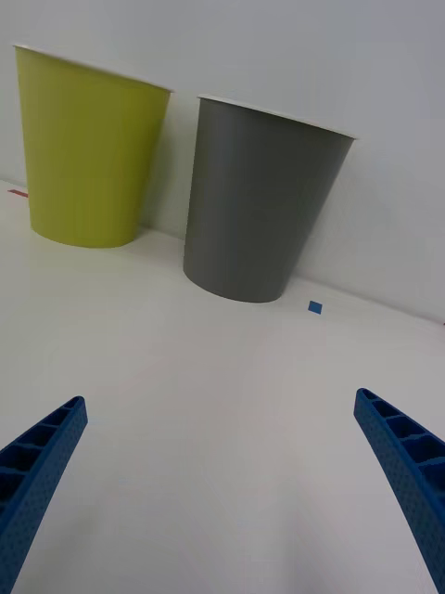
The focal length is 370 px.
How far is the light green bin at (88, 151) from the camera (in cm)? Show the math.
Real size ≈ 23.1 cm
Opposite edges: (51, 239), (93, 68)
Size in the image = sqrt((93 - 51)^2 + (239 - 68)^2) = 176 px
Depth = focal length * real size / size in the image = 370 * 23.1 / 176 = 48.6 cm
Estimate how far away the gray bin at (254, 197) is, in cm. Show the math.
Real size ≈ 22.7 cm
Opposite edges: (227, 297), (278, 115)
Size in the image = sqrt((278 - 227)^2 + (297 - 115)^2) = 189 px
Depth = focal length * real size / size in the image = 370 * 22.7 / 189 = 44.4 cm
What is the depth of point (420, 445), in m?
0.119
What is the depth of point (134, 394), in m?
0.295
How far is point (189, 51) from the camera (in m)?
0.534
